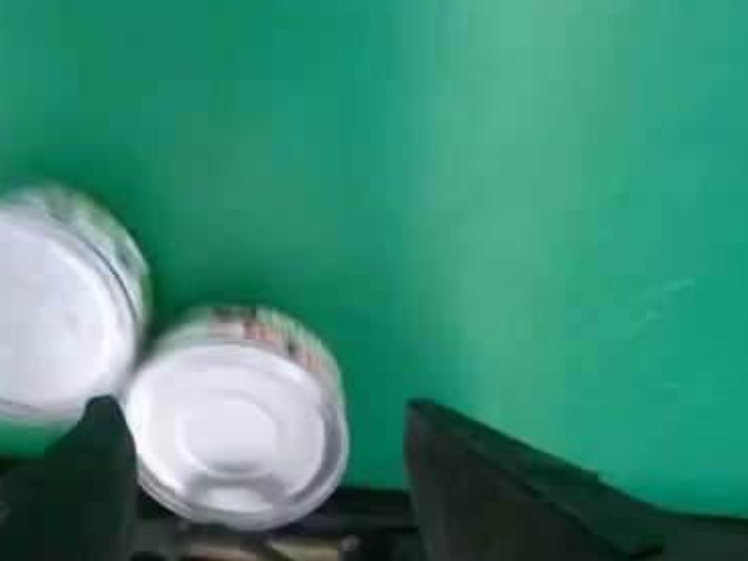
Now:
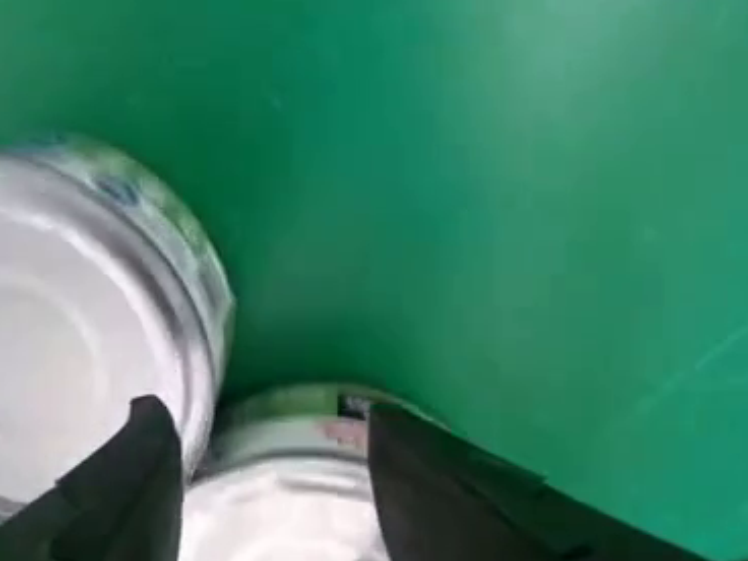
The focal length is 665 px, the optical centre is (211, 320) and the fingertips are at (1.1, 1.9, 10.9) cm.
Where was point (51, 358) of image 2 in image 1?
[46, 319]
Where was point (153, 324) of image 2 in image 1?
[99, 291]
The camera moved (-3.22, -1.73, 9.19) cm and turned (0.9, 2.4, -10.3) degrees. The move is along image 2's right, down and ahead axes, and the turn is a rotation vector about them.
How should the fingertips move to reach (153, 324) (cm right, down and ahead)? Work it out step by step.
In image 1: (99, 291)
Lens distortion: small
Without the rotation = (99, 291) rotated by (-0.9, -2.4, 10.3) degrees = (77, 279)
Parallax in x = 77 - 153 = -76 px
Pixels from centre = 77 - 211 = -134 px
Depth = (focal length * move right - pixels from centre * move ahead) / parallax = (665 * (-3.22) - (-134) * 9.19) / (-76) = (-2141.3 - (-1231.46)) / (-76) = -909.84 / (-76) = 12.0 cm
Right of the camera = (x - centre x) * depth / focal length = (153 - 211) * 12.0 / 665 = -1.0 cm
Down from the camera = (y - centre y) * depth / focal length = (324 - 320) * 12.0 / 665 = 0.1 cm
Offset = (right, down, depth) - fingertips = (-1.0, 0.1, 12.0) - (1.1, 1.9, 10.9) = (-2.1, -1.8, 1.1) cm
Between the fingers? no
